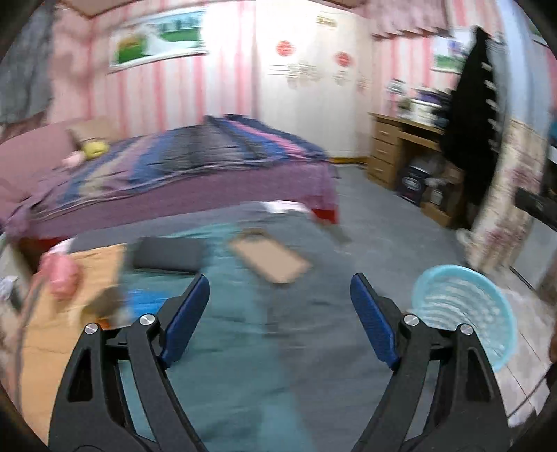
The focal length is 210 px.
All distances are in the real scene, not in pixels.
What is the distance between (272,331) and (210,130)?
1719 mm

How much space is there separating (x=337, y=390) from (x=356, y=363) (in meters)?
0.042

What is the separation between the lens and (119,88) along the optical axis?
1759mm

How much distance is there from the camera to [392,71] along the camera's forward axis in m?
1.929

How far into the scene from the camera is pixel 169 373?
0.186 metres

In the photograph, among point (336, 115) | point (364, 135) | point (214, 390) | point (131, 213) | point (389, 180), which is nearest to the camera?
point (214, 390)

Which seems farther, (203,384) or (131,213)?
(131,213)

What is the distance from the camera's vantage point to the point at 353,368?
0.198m

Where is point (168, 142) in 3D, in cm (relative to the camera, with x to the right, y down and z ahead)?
(-78.6, -57.1, 132.9)

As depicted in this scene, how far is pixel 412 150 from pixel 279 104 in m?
1.455

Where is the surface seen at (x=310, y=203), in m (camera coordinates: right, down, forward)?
(0.161, -0.088, 1.073)

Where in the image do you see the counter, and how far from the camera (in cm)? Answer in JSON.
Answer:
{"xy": [237, 365], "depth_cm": 20.9}

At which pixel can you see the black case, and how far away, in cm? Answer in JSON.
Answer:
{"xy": [167, 254], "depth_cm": 34.9}

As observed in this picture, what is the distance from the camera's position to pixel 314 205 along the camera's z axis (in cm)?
108.4

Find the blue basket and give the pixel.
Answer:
[463, 313]

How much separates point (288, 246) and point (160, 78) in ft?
9.151

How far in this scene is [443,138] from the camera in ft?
3.682

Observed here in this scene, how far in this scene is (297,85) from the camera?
6.559ft

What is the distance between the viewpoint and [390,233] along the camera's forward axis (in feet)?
4.304

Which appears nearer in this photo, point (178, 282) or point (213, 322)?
point (213, 322)
